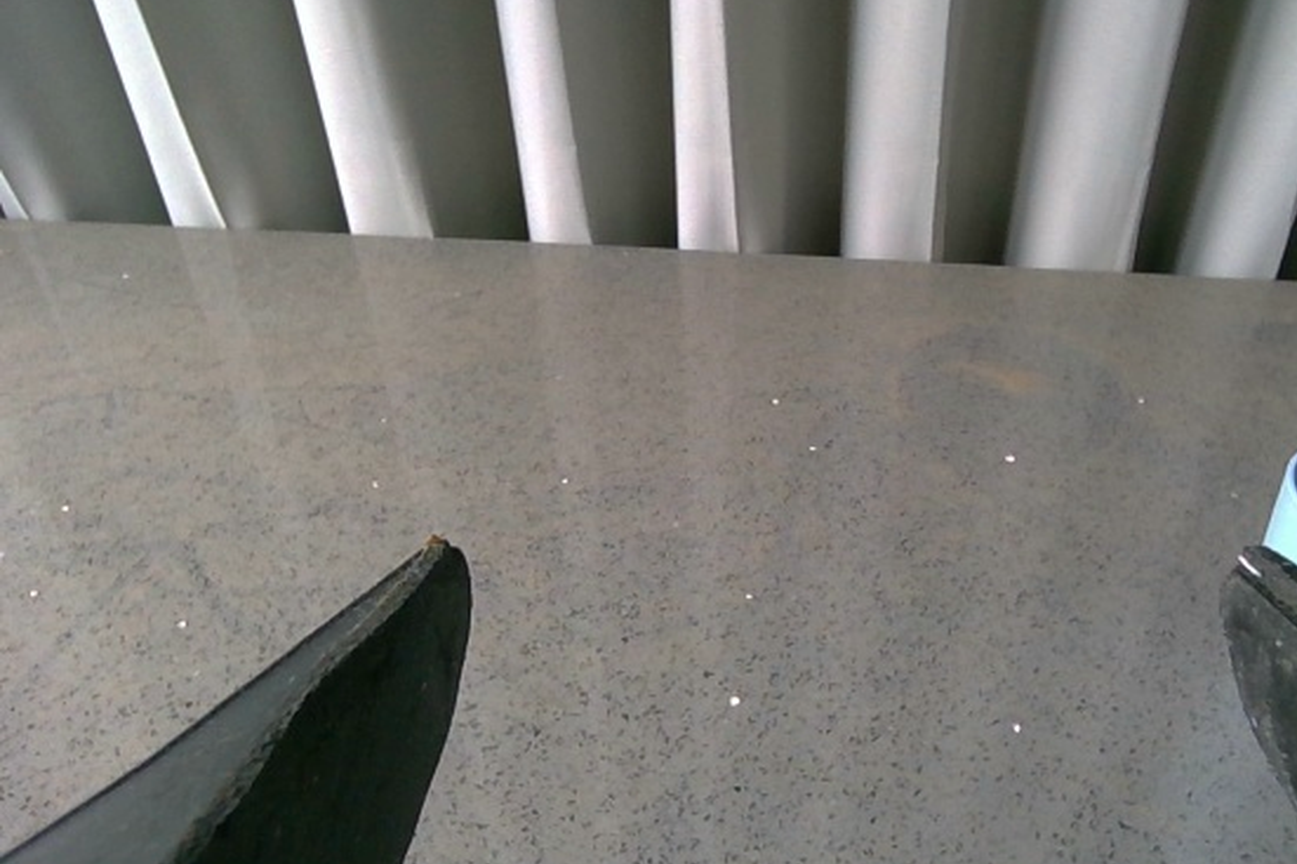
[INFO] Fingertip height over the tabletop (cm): 24
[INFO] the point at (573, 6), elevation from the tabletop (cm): 19
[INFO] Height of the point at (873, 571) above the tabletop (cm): 0
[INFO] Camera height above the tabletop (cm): 31
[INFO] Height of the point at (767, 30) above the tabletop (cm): 18
